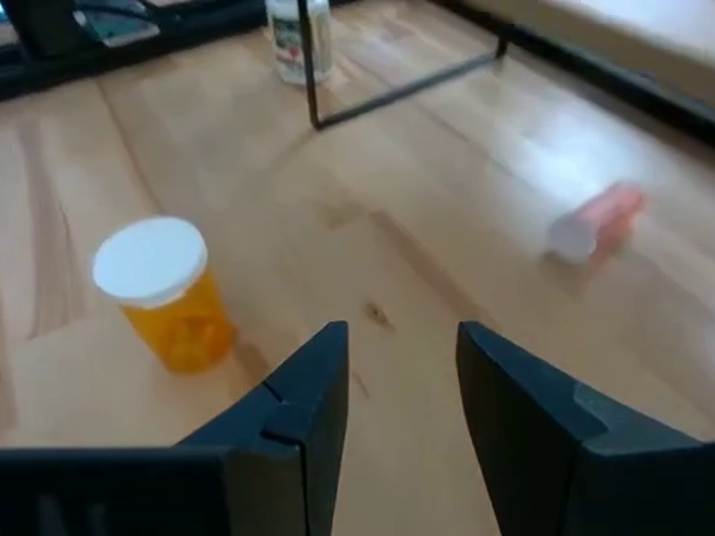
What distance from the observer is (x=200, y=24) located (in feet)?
1.515

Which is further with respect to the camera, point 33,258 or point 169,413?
point 33,258

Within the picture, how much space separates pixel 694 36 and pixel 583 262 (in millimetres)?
149

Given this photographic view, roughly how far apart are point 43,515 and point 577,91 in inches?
17.10

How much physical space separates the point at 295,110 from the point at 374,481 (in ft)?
0.946

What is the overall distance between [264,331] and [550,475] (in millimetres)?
197

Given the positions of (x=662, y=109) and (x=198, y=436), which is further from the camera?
(x=662, y=109)

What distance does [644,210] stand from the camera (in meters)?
0.291

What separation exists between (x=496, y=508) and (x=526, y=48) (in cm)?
44.8

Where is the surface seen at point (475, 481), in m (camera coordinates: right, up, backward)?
(0.048, -0.086, -0.194)

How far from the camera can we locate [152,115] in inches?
15.36

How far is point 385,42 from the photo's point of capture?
1.494ft

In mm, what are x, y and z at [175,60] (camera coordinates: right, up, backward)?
(-170, 195, -452)

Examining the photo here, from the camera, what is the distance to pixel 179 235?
0.204 meters

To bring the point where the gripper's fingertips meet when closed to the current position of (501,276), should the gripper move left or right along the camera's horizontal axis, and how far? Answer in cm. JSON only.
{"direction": "right", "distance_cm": 6.6}

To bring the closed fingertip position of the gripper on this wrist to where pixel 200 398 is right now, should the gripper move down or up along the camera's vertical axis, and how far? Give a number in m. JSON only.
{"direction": "down", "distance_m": 0.043}

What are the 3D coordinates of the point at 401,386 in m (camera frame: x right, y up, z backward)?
(0.020, -0.054, -0.223)

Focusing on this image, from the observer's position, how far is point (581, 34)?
154 millimetres

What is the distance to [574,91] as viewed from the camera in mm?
385

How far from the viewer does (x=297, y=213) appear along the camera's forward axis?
0.304 metres

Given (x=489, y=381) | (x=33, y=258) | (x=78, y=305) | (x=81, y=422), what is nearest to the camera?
(x=489, y=381)

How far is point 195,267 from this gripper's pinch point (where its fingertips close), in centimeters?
11.7

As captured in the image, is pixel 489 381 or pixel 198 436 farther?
pixel 489 381

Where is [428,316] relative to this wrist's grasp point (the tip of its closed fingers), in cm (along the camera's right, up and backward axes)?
(2.4, -0.7, -13.9)

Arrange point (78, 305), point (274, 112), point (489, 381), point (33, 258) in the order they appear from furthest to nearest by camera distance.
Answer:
point (274, 112) → point (33, 258) → point (78, 305) → point (489, 381)

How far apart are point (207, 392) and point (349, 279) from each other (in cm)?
9.2

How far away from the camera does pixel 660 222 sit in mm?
283
